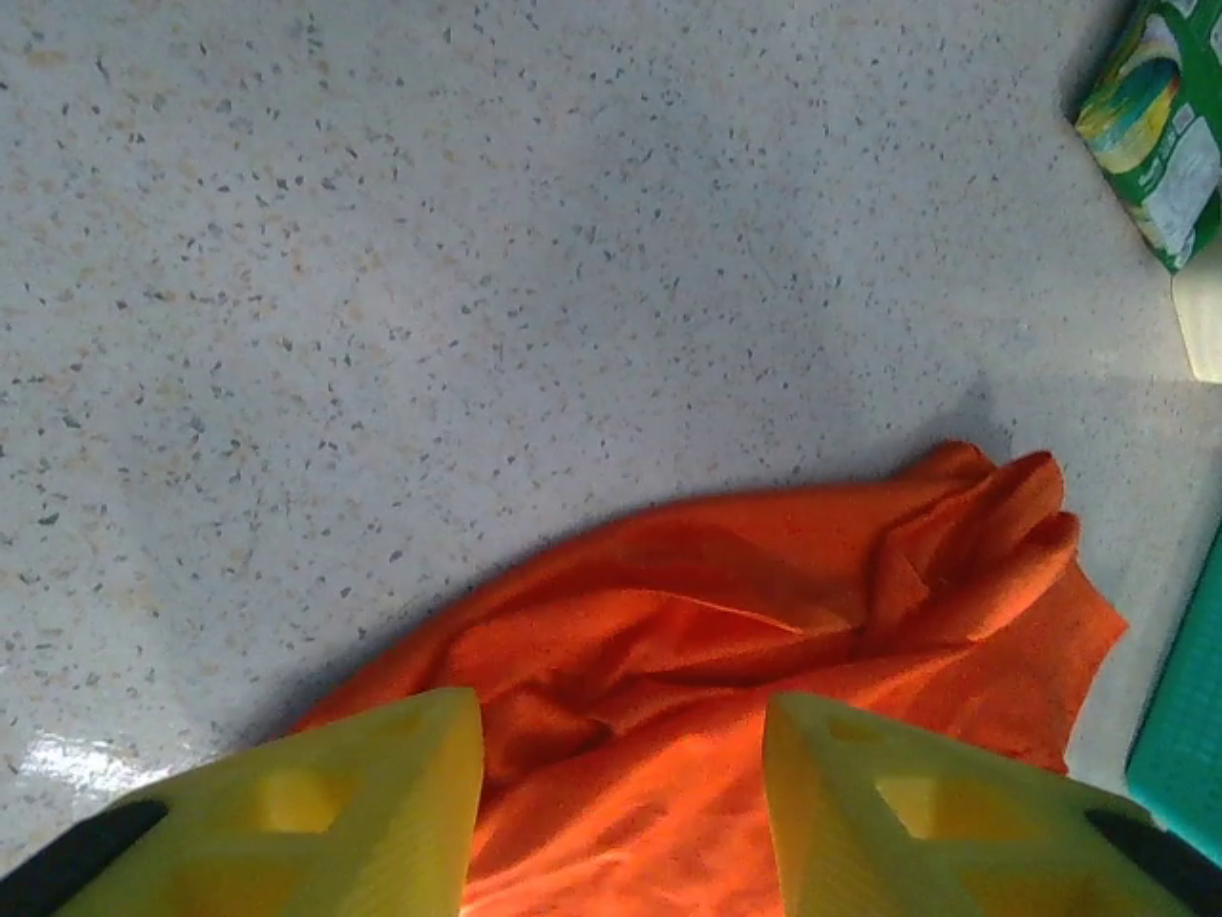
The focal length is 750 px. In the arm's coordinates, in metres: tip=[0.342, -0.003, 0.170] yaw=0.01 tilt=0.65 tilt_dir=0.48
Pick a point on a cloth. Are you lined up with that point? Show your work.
Cloth: pixel (923, 597)
Where the gripper would land if it went straight down: (326, 488)
Offset right in the image ≈ 0.258 m
Offset up in the image ≈ -0.080 m
Image right, in the arm's axes = (cos(yaw), sin(yaw)) = (cos(0.01), sin(0.01)) = (1.000, 0.010)
Image up, in the arm's axes = (-sin(yaw), cos(yaw)) = (-0.010, 1.000)
Move = offset right · image right + offset up · image up = 0.258 · (1.000, 0.010) + (-0.080) · (-0.010, 1.000) = (0.259, -0.077) m
Target = tip + move = (0.342, -0.003) + (0.259, -0.077) = (0.601, -0.080) m
Distance to move = √(0.259² + (-0.077)²) = 0.270 m
Lined up (within 0.02 m)? 0.270 ≥ 0.02, so no
